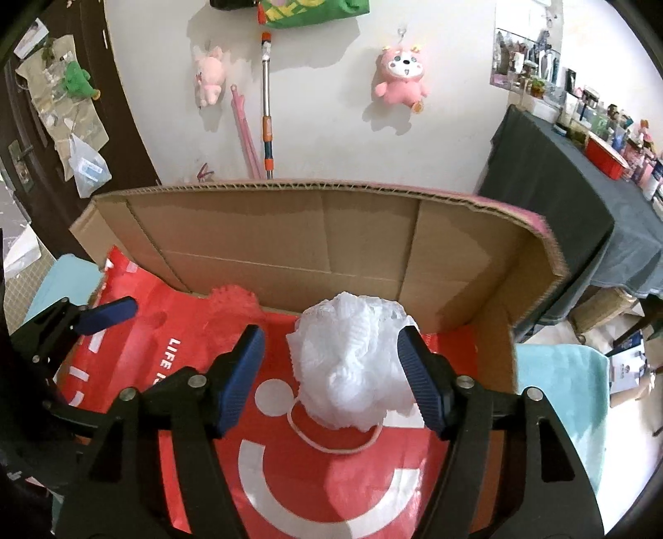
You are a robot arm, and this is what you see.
Would you say the surface at (539, 248) or the red bag seen at (275, 445) is farther from the camera?
Answer: the red bag seen at (275, 445)
please estimate depth for the surface at (447, 328)
Answer: about 7.7 in
